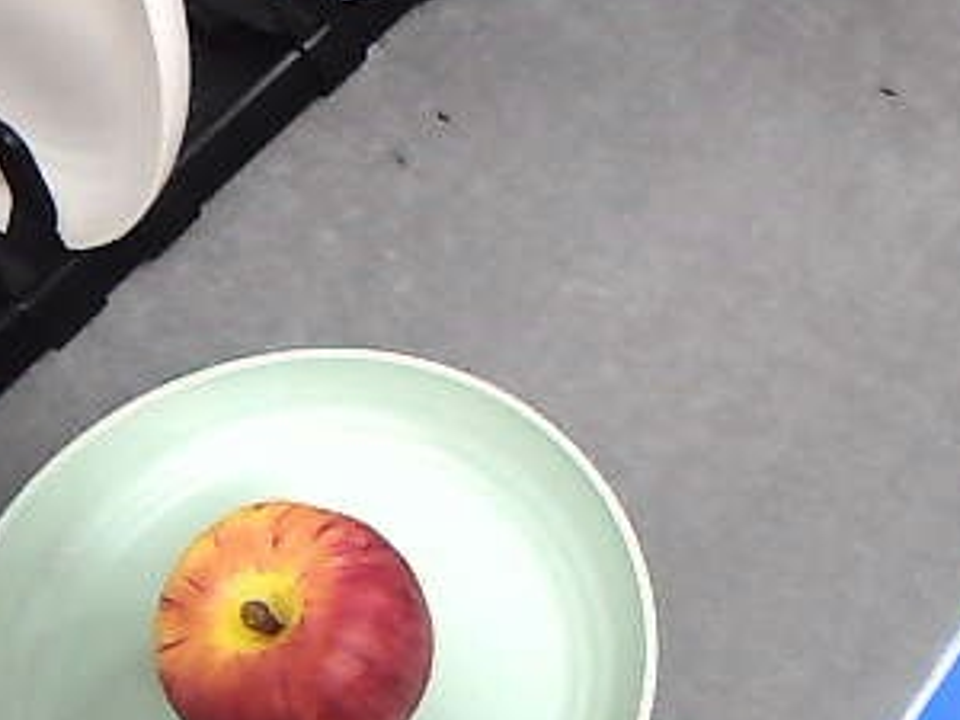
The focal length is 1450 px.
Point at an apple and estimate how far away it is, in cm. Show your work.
Position in the image: (289, 625)
Opposite edges: (161, 594), (425, 682)
Span in the image = √((425 − 161)² + (682 − 594)²) = 278 px
True span ≈ 7.2 cm
Depth = focal length × true span / span in the image = 1450 × 7.2 / 278 = 37.6 cm
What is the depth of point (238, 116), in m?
0.50
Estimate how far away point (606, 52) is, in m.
0.54
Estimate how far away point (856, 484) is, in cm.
46.7
